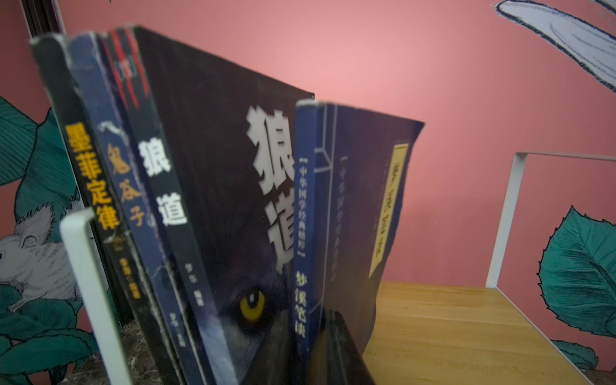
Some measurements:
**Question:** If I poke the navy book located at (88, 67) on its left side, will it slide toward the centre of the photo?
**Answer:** yes

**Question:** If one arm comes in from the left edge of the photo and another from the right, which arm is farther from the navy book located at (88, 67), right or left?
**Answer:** right

